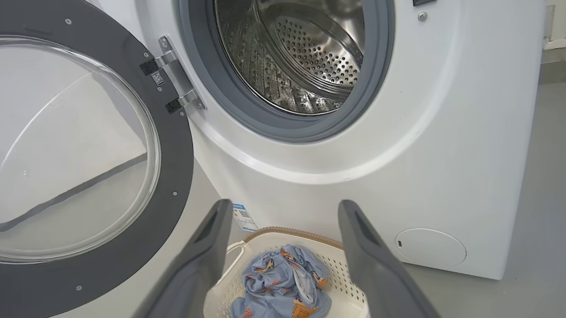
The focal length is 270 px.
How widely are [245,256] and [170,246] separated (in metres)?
0.378

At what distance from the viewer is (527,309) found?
378 mm

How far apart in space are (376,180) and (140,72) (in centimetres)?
39.6

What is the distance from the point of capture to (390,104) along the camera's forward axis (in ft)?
1.073

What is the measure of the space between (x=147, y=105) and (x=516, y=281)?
2.142ft

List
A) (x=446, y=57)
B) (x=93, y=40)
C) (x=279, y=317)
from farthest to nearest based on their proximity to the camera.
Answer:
(x=279, y=317), (x=93, y=40), (x=446, y=57)

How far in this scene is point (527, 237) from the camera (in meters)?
0.463

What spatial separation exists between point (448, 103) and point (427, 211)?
16.9cm

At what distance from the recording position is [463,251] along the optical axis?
1.287 ft

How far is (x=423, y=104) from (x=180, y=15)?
0.356 meters

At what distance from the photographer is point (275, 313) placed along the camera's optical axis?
0.424 m

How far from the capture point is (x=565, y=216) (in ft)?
1.540

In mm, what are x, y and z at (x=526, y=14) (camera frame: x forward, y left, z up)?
(209, -193, 115)

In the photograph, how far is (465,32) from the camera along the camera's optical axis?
0.778 feet

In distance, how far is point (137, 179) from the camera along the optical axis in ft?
1.407

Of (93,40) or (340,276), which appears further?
(340,276)

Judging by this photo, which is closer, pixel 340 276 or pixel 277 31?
pixel 340 276

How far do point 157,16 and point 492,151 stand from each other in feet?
1.601

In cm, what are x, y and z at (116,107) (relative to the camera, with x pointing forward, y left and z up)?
(40.0, 25.7, 7.9)

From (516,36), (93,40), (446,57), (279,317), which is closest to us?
(516,36)

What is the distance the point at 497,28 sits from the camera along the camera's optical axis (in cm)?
22.3

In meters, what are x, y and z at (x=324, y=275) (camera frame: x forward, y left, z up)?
(0.452, -0.070, -0.200)
